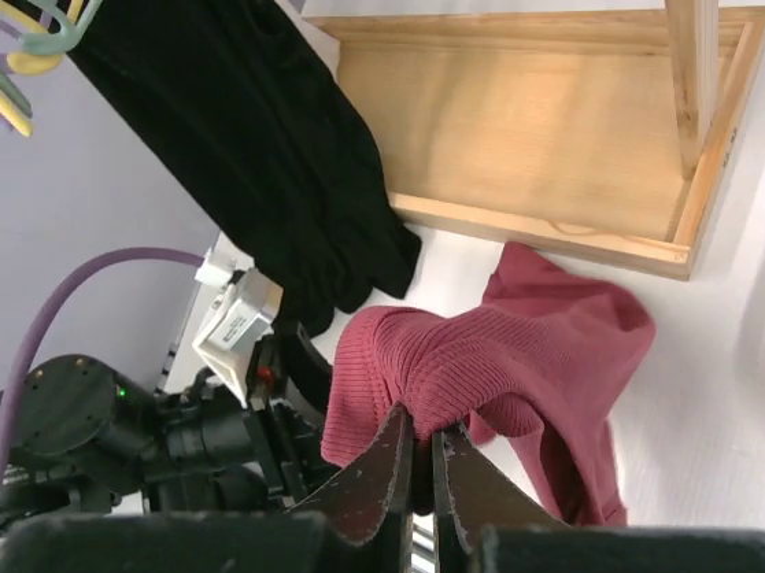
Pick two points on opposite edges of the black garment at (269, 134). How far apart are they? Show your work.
True size ≈ 19.6 cm
Edges: (192, 197), (335, 83)
Apparent size = √((335 − 192)² + (197 − 83)²) = 183 px
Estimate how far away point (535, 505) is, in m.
0.076
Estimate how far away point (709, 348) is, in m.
0.467
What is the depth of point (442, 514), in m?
0.076
